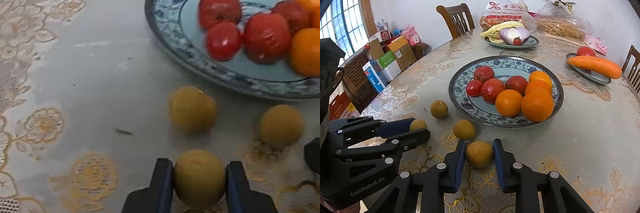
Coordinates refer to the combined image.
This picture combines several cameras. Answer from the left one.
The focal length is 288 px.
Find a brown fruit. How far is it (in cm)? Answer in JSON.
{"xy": [199, 183], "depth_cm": 10.6}
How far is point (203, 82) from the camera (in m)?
0.18
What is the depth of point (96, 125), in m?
0.15
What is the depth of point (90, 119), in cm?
15.6
